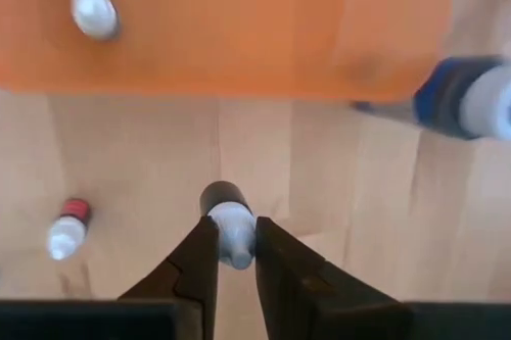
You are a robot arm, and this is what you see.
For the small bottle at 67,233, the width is 0.018 m.
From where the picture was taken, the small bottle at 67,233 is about 0.173 m away.
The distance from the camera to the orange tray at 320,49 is 0.194 m.
